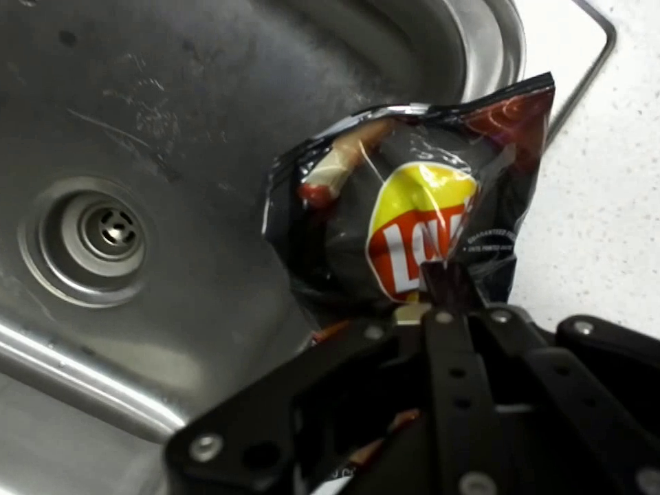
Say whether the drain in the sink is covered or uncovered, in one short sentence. The drain is uncovered.
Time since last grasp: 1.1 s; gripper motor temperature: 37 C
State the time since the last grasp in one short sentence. The time since the last grasp is 1.1 s.
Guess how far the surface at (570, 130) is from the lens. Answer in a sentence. By my estimate, the surface at (570, 130) is 27.0 centimeters from the camera.
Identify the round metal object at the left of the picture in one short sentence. It is a sink drain.
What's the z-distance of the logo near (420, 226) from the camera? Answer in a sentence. The range from the camera to the logo near (420, 226) is 16.1 centimeters.
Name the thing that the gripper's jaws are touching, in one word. Bag
